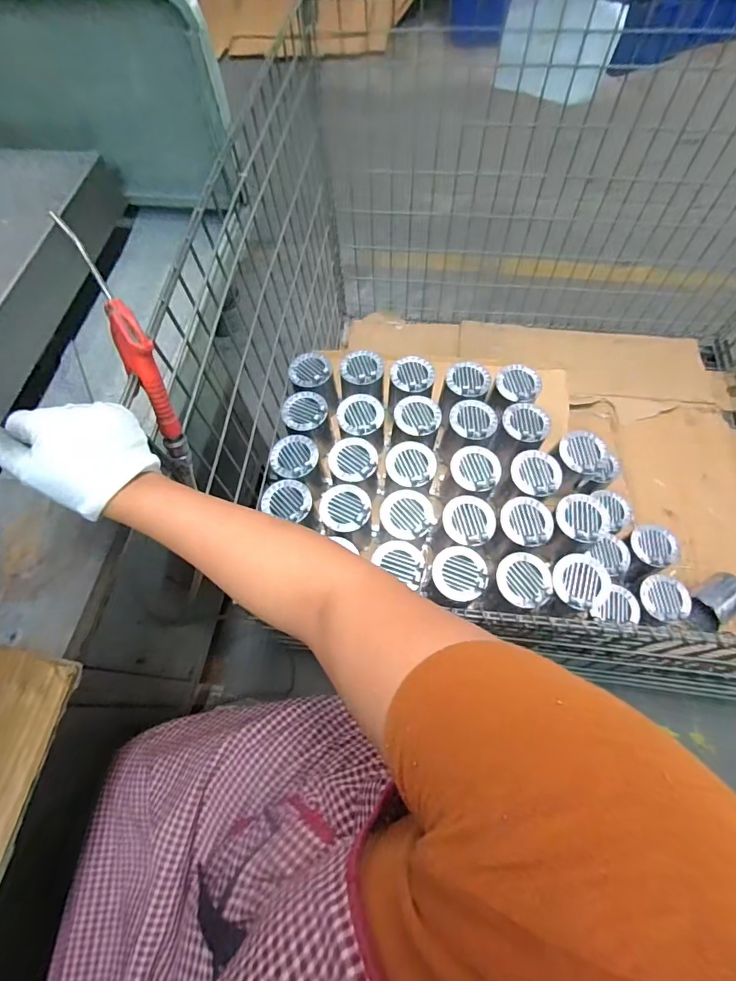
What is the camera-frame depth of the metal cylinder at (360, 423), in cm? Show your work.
Edges: (377, 399), (377, 452)
Physical span across the line of sight ≈ 10.3 cm
Span in the image = 452 − 399 = 53 px
Focal length ≈ 460 px
Depth = focal length × physical span ÷ span in the image = 460 × 10.3 ÷ 53 = 89.4 cm
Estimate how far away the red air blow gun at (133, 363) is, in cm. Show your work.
Edges: (66, 223), (192, 489)
Physical span across the line of sight ≈ 29.0 cm
Span in the image = √((192 − 66)² + (489 − 223)²) = 294 px
Depth = focal length × physical span ÷ span in the image = 460 × 29.0 ÷ 294 = 45.4 cm
